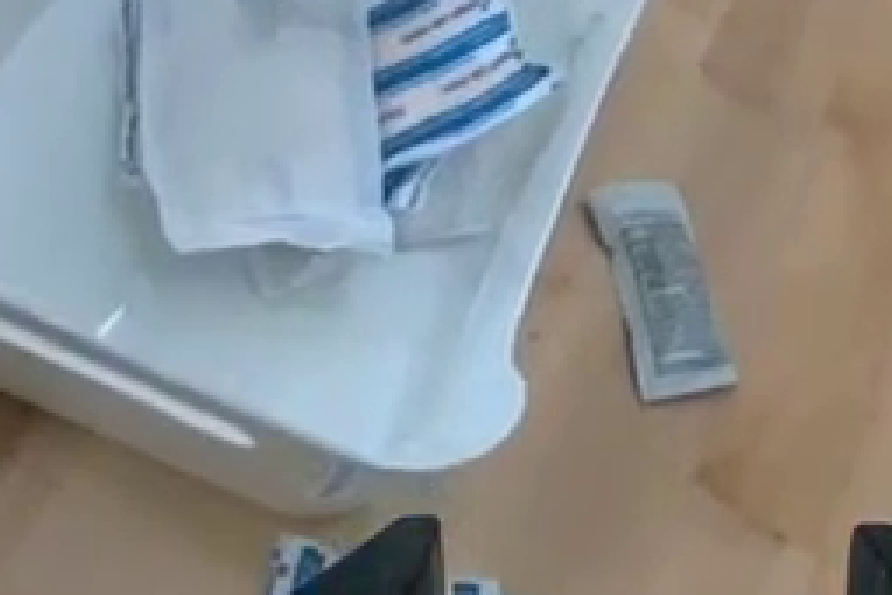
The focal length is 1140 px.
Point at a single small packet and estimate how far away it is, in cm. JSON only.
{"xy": [655, 288], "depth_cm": 31.2}
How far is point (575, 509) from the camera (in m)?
0.29
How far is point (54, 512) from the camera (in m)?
0.24
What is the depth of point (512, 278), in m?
0.25
